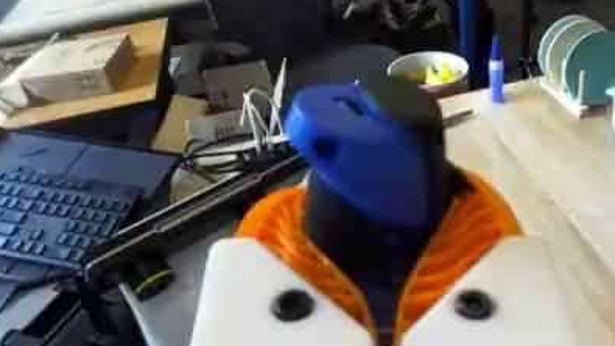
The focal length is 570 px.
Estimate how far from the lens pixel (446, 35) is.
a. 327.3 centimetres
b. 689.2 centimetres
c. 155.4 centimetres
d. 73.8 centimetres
a
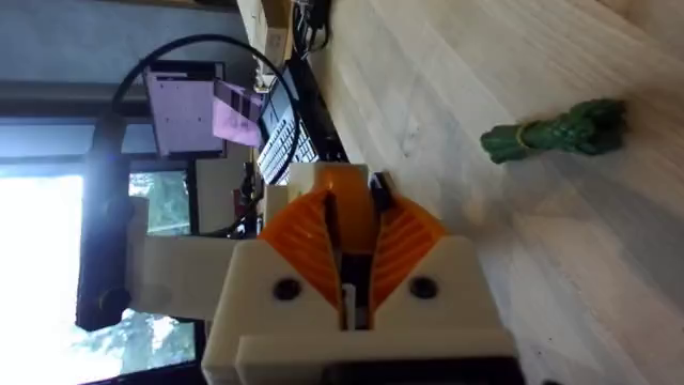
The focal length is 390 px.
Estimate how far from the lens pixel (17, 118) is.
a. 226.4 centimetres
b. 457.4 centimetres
a
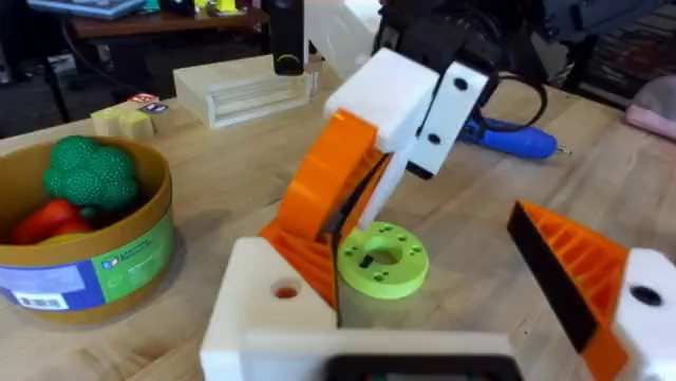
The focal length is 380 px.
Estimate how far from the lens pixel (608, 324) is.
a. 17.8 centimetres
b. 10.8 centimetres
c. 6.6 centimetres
b
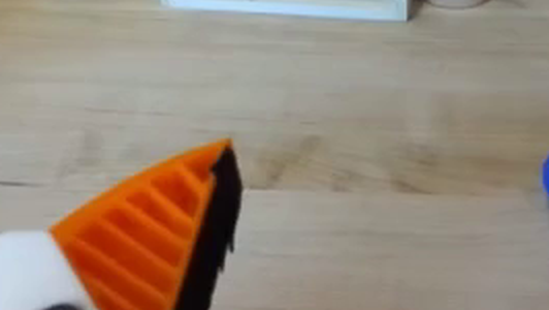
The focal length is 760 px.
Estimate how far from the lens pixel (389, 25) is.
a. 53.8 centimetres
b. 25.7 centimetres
a
